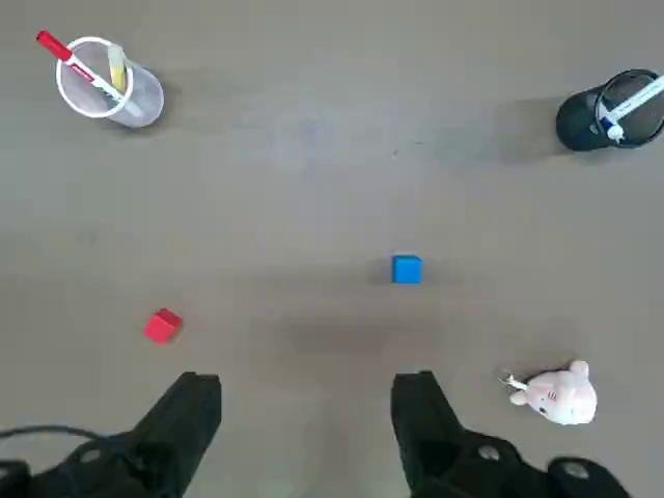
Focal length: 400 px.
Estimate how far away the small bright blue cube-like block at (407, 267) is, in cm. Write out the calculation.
Actual size: about 4.0 cm
Endpoints: (407, 255), (407, 283)
Size in the image = 283 - 255 = 28 px
Depth = focal length * actual size / size in the image = 400 * 4.0 / 28 = 57.1 cm
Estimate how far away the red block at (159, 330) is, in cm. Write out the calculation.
Actual size: about 4.6 cm
Endpoints: (153, 341), (171, 313)
Size in the image = sqrt((171 - 153)^2 + (341 - 313)^2) = 33 px
Depth = focal length * actual size / size in the image = 400 * 4.6 / 33 = 55.8 cm
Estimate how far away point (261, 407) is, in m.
0.63
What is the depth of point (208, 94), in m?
0.56
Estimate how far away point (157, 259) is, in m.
0.60
